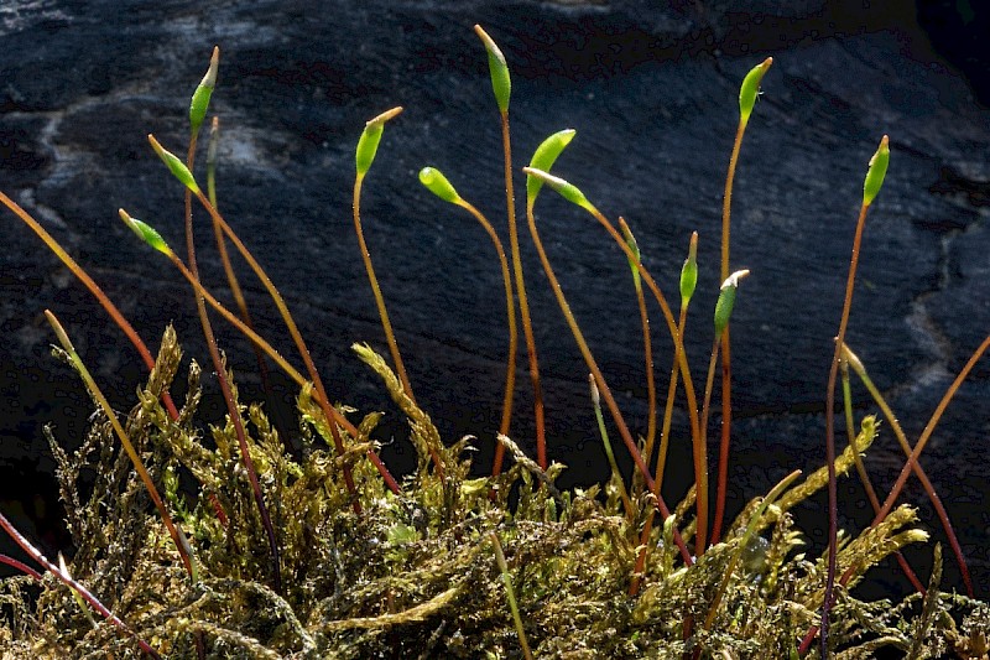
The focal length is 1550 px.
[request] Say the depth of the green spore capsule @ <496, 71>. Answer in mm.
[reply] around 51 mm
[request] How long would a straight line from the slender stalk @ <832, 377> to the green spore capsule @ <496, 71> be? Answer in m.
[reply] around 0.015 m
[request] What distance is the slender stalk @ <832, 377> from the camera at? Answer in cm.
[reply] around 5.2 cm
